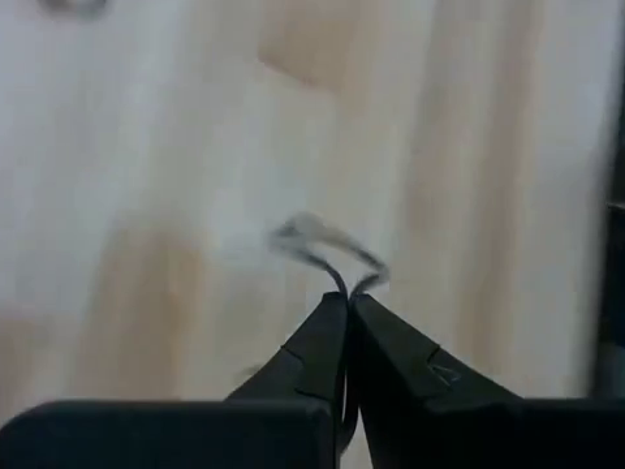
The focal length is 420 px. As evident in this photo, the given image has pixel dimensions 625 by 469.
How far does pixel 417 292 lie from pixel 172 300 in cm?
12.5

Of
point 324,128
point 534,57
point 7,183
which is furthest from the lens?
point 534,57

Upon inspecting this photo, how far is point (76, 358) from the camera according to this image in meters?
0.177

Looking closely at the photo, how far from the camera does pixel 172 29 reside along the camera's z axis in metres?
0.201

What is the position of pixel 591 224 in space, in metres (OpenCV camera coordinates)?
(0.177, -0.006, 0.267)

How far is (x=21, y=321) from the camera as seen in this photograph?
173 millimetres

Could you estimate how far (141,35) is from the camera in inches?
7.73

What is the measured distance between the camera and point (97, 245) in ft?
0.601

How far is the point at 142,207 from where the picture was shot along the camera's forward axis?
7.49 inches

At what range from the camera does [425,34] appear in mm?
242

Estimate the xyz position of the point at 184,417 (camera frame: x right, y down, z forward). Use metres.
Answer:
(-0.011, 0.015, 0.034)

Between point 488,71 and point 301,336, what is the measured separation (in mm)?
235

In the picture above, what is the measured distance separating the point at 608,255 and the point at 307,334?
0.267m

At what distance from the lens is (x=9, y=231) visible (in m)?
0.174

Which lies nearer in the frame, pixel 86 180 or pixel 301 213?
pixel 86 180

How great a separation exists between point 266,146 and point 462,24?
5.69 inches

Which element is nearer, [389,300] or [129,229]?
[129,229]

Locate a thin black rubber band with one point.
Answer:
[332,254]
